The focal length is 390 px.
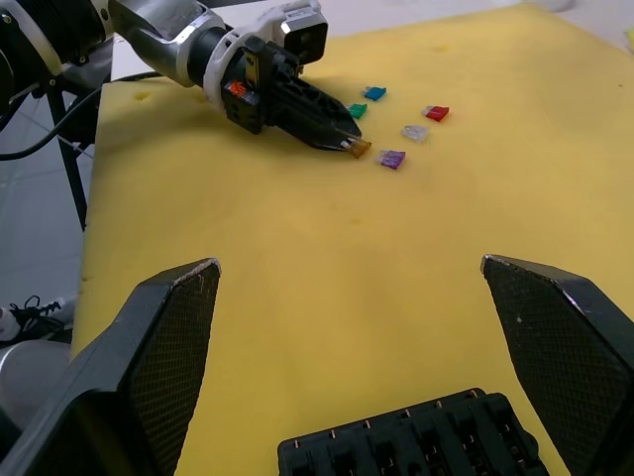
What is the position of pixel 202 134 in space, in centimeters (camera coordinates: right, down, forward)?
(-9.2, -8.1, 30.8)

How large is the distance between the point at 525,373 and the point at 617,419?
25 mm

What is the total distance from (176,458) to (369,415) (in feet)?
0.361

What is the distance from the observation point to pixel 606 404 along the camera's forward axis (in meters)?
0.062

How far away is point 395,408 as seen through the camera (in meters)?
0.167

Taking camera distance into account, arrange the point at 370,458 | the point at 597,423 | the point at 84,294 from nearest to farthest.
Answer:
the point at 597,423, the point at 370,458, the point at 84,294

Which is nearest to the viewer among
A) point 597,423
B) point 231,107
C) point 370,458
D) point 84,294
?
point 597,423

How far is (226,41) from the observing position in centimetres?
28.5

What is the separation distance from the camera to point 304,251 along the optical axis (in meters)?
0.228

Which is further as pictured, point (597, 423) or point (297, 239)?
point (297, 239)

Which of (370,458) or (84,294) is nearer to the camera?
(370,458)

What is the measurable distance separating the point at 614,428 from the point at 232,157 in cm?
26.7

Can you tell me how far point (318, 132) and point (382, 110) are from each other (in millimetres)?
69

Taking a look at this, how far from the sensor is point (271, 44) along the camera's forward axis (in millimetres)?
279

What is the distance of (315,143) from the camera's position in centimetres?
29.9

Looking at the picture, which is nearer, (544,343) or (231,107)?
(544,343)

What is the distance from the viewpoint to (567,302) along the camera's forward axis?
0.232 ft

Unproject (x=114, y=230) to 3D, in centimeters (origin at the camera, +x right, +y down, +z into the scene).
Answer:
(-13.4, -0.4, 25.4)

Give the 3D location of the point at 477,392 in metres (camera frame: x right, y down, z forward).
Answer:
(0.064, 0.063, 0.157)

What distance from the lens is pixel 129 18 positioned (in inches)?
11.70

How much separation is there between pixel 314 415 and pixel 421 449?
48 mm

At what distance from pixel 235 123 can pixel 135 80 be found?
14.3 cm

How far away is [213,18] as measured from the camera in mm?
301
